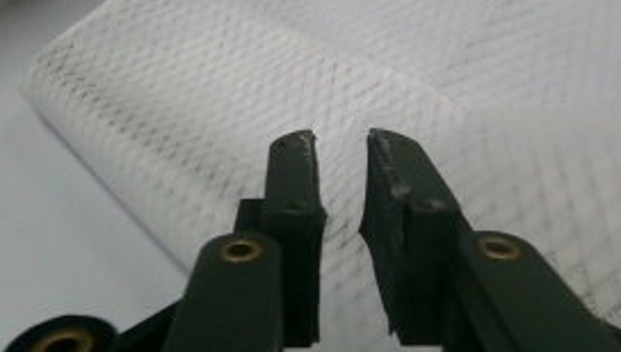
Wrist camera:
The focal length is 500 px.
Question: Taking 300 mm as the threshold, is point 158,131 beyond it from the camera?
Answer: nope

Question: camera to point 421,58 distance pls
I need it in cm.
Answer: about 20 cm

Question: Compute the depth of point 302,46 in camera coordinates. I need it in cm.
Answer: about 22 cm

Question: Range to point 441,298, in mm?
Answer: about 81 mm

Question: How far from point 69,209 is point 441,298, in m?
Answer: about 0.19 m

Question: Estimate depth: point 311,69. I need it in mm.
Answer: about 211 mm

